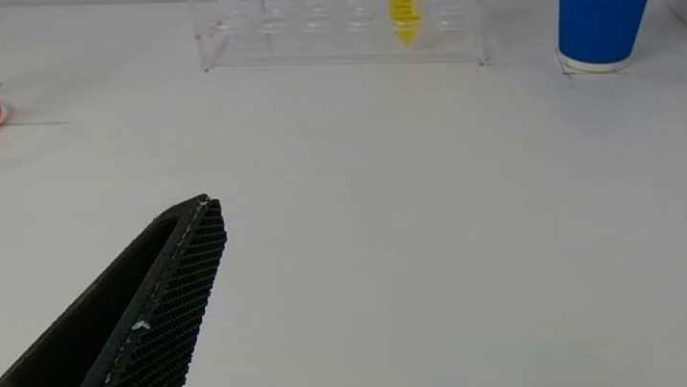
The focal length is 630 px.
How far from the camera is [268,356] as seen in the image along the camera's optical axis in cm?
28.0

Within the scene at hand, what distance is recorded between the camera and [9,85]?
546 mm

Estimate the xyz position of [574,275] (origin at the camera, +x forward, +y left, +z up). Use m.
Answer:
(0.303, -0.117, -0.041)

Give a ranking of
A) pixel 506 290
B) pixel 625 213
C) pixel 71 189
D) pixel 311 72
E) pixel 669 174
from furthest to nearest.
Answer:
1. pixel 311 72
2. pixel 71 189
3. pixel 669 174
4. pixel 625 213
5. pixel 506 290

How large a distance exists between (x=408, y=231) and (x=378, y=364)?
94 millimetres

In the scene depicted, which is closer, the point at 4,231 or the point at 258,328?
the point at 258,328

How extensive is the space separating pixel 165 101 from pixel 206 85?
0.04m

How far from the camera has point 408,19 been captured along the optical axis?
20.25 inches

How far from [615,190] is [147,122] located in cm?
32.6

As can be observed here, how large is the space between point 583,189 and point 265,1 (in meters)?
0.32

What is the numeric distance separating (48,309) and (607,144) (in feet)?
1.12

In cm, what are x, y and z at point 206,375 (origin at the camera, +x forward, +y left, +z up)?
(27.4, 5.9, -7.9)

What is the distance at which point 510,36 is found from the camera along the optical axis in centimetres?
56.4

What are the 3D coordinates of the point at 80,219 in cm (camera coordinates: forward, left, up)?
(37.9, 15.0, -1.6)

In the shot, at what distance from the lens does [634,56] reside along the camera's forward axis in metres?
0.51

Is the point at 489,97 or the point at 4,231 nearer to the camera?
the point at 4,231

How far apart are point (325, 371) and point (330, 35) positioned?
34.6 centimetres

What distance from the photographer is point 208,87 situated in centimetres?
51.6

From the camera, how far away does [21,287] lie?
335 millimetres

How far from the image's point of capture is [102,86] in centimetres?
53.3

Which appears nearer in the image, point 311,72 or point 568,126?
point 568,126

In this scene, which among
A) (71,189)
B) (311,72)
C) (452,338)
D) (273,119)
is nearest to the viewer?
(452,338)

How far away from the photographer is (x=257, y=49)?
54.9 centimetres
